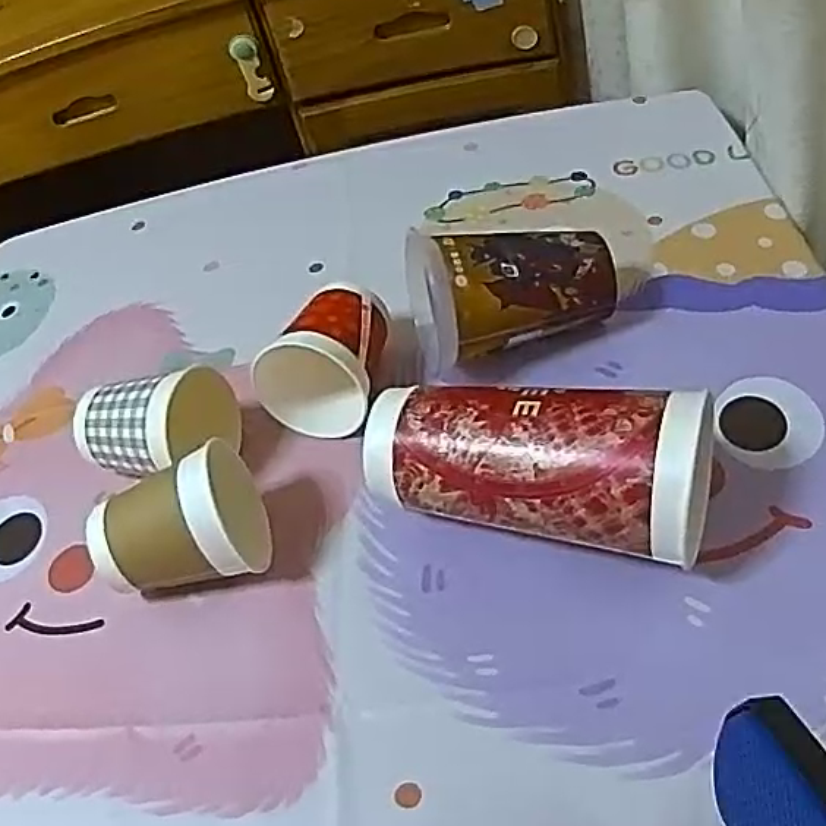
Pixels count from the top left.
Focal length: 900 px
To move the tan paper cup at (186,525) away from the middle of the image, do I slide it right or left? Left
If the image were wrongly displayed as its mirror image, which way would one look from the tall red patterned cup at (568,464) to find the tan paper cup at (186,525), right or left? Right
